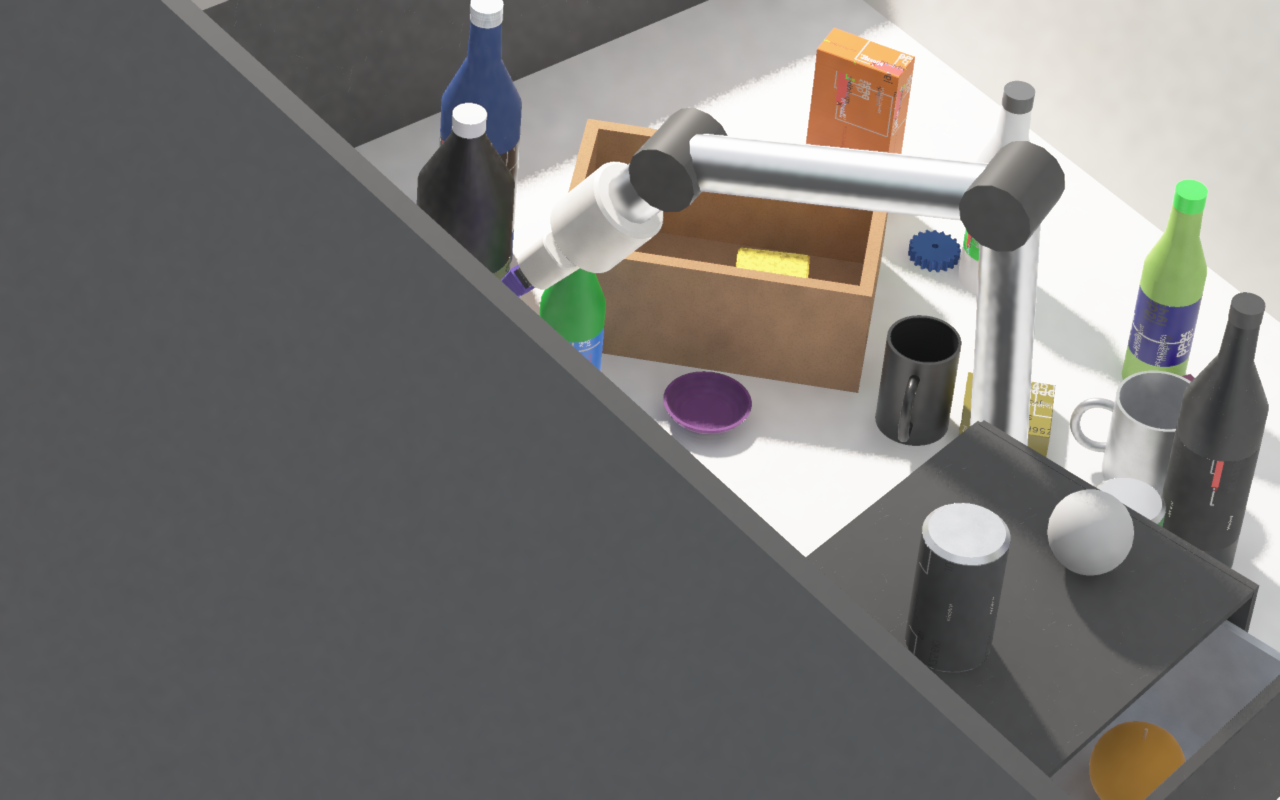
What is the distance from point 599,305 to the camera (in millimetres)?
3605

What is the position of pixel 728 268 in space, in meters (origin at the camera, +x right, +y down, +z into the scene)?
(0.082, -0.122, 3.698)

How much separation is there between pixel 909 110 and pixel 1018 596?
3.626ft

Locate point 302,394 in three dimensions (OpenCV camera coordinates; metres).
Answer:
(-0.275, -0.004, 3.245)

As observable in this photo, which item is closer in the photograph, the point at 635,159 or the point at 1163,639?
the point at 1163,639

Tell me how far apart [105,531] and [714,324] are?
1.965 feet

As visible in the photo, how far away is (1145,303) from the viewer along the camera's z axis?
372.3cm

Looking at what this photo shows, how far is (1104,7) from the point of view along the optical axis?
3.912 m

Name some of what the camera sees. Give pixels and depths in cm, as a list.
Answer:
- bowl (707, 402): 373.1 cm
- box (859, 94): 386.9 cm

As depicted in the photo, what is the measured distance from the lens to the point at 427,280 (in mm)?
2998

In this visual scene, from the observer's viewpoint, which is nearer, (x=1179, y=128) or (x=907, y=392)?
(x=907, y=392)

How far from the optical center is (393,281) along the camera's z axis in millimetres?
3042

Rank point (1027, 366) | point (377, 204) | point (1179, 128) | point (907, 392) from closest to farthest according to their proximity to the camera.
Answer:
point (377, 204)
point (1027, 366)
point (907, 392)
point (1179, 128)

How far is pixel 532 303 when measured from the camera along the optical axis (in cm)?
382.6

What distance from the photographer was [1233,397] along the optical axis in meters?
3.467

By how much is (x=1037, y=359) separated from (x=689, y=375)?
0.345 meters

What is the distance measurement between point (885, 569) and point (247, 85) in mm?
625

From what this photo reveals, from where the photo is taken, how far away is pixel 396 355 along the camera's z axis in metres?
3.085
